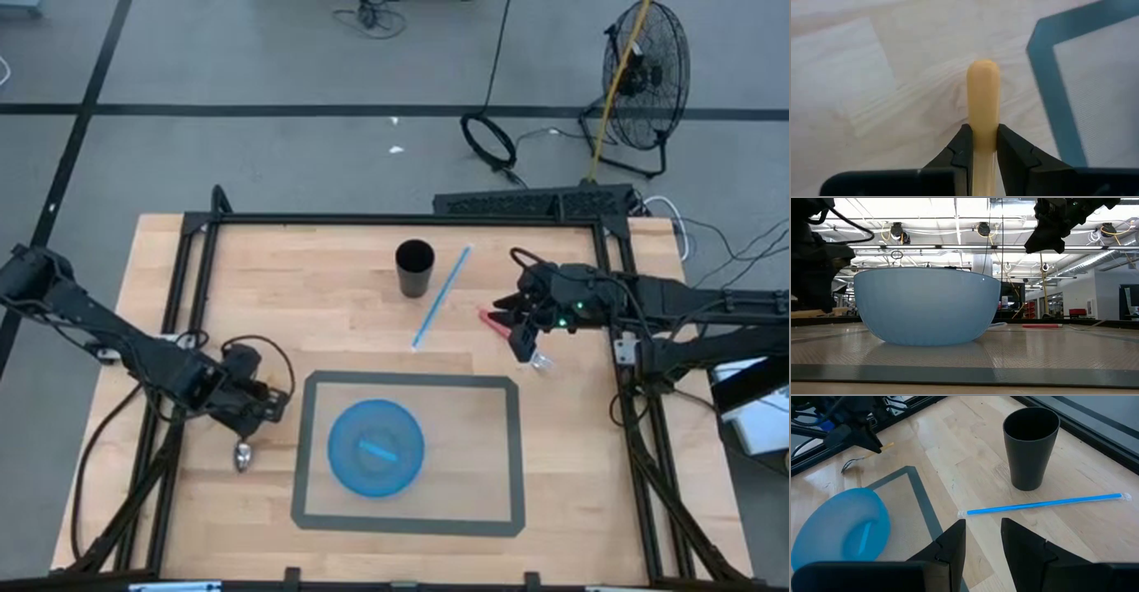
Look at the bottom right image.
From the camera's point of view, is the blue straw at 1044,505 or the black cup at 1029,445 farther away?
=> the blue straw
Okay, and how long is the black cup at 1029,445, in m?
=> approx. 0.136 m
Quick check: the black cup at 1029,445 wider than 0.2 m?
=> no
